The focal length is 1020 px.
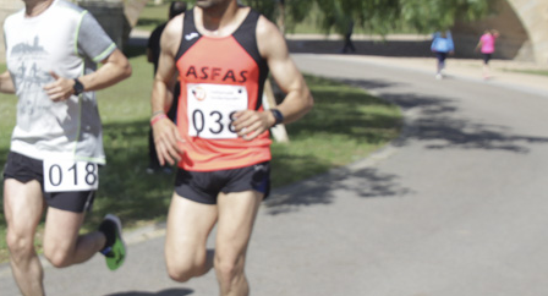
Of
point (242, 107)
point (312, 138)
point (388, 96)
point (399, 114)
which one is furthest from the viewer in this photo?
point (388, 96)

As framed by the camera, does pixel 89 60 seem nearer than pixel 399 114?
Yes

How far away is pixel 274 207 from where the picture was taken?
953cm

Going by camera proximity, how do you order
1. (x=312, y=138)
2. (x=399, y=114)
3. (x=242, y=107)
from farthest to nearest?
(x=399, y=114), (x=312, y=138), (x=242, y=107)

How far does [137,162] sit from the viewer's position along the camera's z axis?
11.8 meters

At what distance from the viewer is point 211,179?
4608mm

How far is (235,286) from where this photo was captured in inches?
184

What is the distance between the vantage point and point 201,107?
15.2 ft

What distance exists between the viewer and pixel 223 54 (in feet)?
15.1

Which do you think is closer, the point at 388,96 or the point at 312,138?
the point at 312,138

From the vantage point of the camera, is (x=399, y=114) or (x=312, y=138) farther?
(x=399, y=114)

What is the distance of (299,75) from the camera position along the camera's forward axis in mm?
4732

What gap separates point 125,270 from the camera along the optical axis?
6879 mm

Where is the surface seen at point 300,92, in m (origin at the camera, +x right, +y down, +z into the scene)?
(0.11, -0.25, 4.67)

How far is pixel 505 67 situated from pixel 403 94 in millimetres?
13774

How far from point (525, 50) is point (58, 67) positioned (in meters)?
36.2

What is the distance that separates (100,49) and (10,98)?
614 inches

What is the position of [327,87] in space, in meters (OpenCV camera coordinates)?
(1.22, -1.41, 24.32)

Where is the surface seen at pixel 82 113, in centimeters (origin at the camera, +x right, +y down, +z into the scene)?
(-94, -17, 498)

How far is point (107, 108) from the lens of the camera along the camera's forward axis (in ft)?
58.4

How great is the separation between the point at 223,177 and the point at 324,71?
25.4 m

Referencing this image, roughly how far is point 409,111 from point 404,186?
897 cm

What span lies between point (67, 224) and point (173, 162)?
2.21 feet
